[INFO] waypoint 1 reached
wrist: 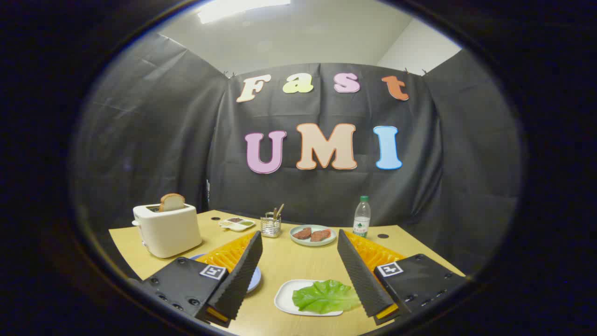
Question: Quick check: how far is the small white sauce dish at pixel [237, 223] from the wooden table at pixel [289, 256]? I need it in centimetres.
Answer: 40.0 cm

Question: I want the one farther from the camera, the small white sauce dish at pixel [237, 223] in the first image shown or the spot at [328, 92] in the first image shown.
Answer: the spot at [328, 92] in the first image shown

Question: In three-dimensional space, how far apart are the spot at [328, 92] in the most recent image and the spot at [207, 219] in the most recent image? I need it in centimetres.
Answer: 126.8 cm

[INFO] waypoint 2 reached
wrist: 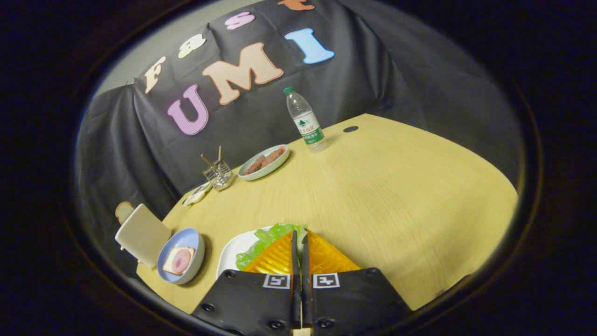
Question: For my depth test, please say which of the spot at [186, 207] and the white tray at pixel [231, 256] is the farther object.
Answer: the spot at [186, 207]

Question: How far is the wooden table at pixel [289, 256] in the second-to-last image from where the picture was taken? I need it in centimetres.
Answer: 46.4 cm

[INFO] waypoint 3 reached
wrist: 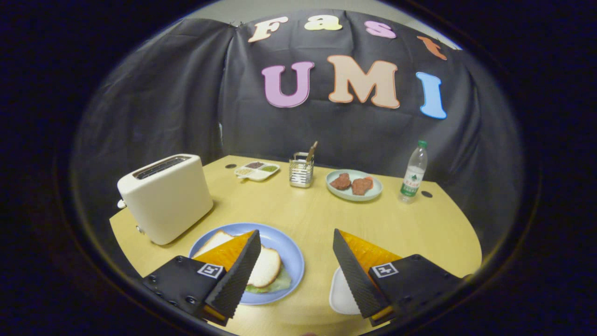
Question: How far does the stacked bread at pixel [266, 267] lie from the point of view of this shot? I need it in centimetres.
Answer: 20.5 cm

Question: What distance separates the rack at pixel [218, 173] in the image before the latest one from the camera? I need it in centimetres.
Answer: 53.6 cm

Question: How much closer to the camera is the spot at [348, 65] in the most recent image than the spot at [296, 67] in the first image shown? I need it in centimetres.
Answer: 44.3 cm

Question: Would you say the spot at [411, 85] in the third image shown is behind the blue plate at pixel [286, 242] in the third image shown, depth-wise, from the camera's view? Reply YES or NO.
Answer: YES

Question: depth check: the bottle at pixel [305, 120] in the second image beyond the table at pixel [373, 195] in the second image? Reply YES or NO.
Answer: YES

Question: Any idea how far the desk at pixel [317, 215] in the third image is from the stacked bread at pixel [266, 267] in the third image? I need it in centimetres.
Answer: 22.5 cm

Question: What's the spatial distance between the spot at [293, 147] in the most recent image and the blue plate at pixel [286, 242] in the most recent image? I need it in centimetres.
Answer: 68.4 cm

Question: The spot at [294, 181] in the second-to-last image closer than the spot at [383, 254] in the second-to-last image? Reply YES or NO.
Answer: NO

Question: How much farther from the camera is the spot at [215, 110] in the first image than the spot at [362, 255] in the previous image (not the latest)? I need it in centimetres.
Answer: 92.6 cm

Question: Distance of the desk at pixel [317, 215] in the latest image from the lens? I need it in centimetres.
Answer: 40.0 cm

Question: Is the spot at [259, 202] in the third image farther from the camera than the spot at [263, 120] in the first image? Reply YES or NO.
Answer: NO

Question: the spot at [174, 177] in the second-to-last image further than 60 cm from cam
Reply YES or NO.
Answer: YES

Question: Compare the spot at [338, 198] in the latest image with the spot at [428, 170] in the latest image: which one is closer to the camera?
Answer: the spot at [338, 198] in the latest image

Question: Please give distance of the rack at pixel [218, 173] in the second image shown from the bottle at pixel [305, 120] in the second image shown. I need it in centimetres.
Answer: 40.1 cm

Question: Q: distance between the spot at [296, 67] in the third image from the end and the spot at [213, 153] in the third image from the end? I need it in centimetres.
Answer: 109.3 cm

